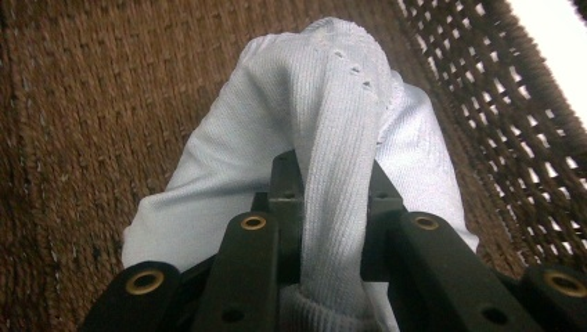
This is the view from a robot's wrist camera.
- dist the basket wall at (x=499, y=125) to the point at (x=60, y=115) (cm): 25.4
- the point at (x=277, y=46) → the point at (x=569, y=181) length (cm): 14.8
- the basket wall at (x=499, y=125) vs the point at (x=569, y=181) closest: point at (x=569, y=181)
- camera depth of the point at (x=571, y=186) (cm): 14.0
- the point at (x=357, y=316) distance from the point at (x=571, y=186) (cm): 13.5
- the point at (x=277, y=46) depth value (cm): 10.3
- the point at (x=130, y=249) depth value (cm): 12.0
